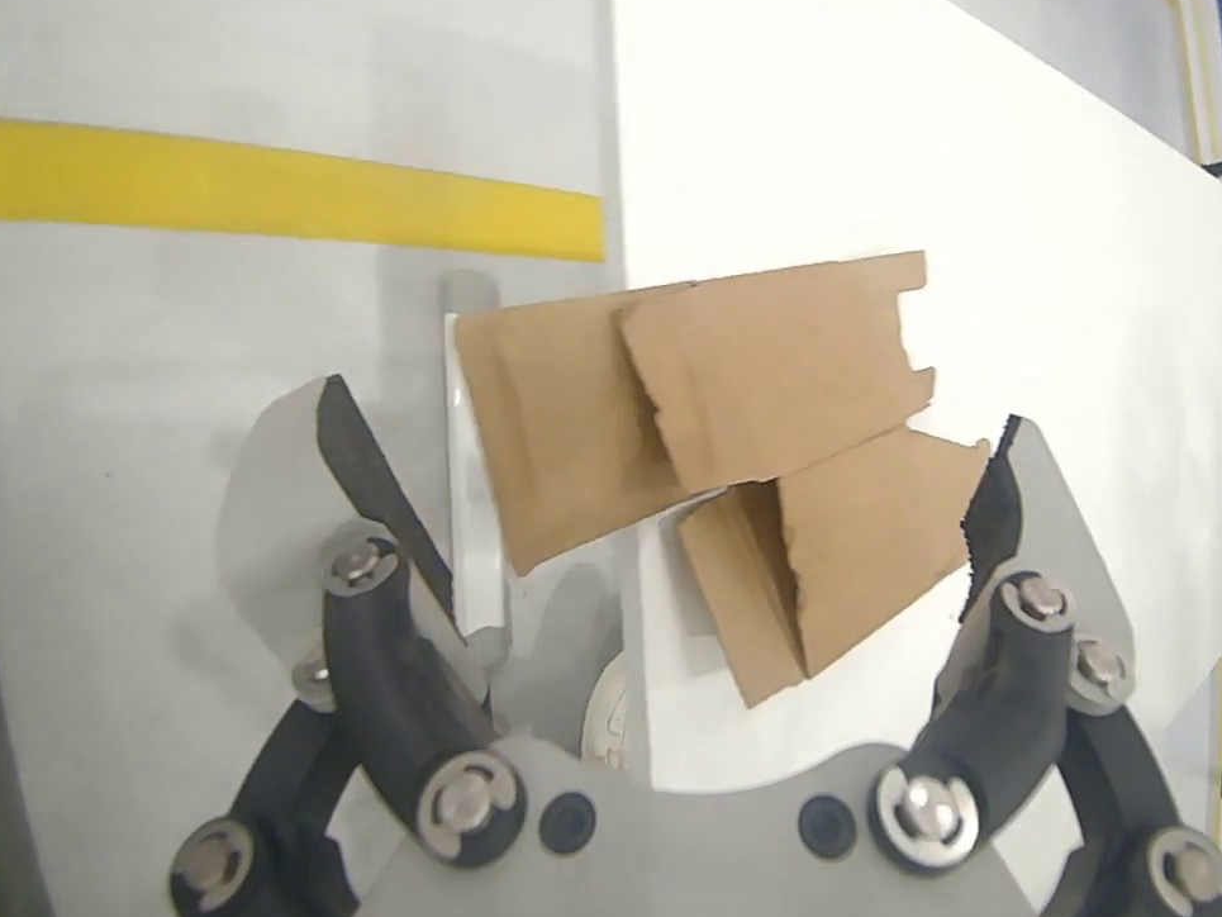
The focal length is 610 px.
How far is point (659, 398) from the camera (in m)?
0.20
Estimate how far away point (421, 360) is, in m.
0.75
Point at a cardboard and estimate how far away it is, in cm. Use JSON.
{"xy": [768, 374], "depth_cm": 22.5}
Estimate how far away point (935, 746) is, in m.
0.07
